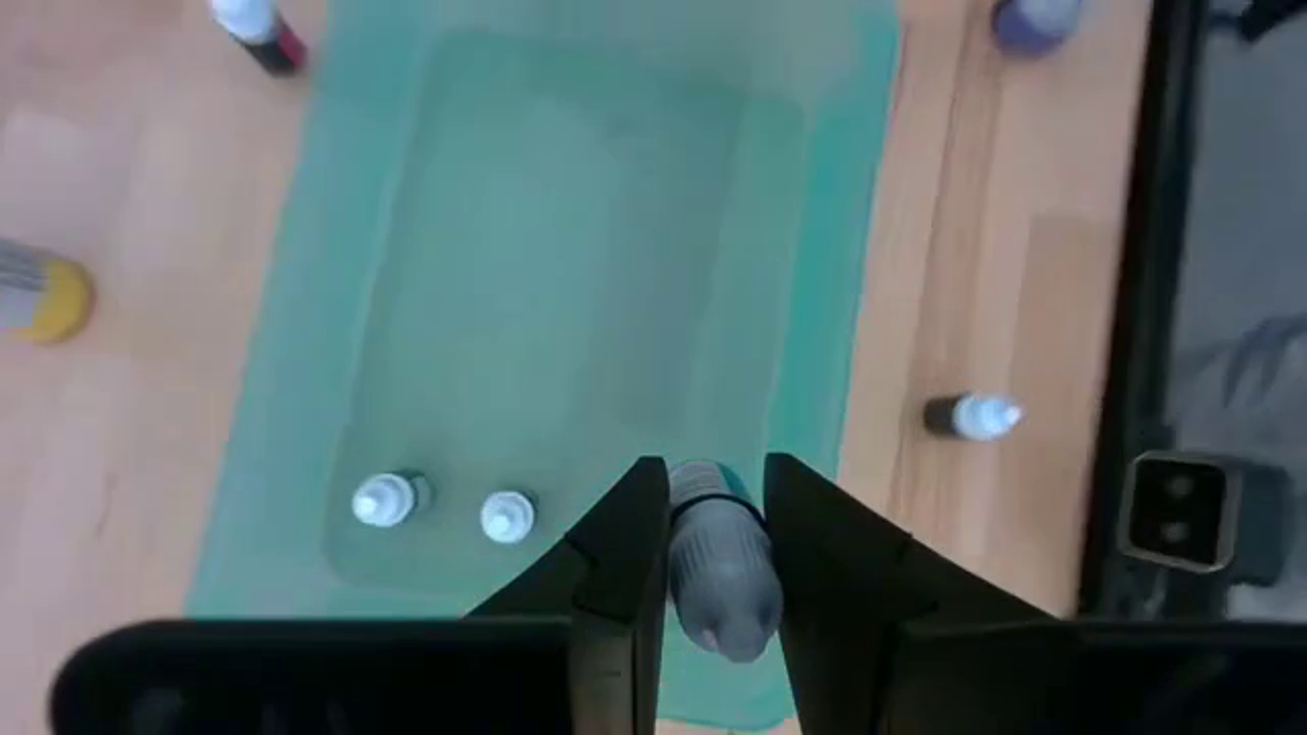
To push the tiny bottle at (47, 295) out of the shot without it ever being centred, should the camera turn left or right?
A) left B) right
-> B) right
Starting at the tiny bottle at (47, 295) in the picture, which direction, left or right, leads horizontally to the round whitish cap at (505, 509)?
A) right B) left
-> A) right
If you crop this photo from the bottom edge upward, is the round whitish cap at (505, 509) the last of the two to be cut away, compared with the tiny bottle at (47, 295)?
A) no B) yes
-> A) no
Starting a slow downward pan at the top of the picture, which would a viewer see before the other: the round whitish cap at (505, 509) or the tiny bottle at (47, 295)?
A) the round whitish cap B) the tiny bottle
-> B) the tiny bottle
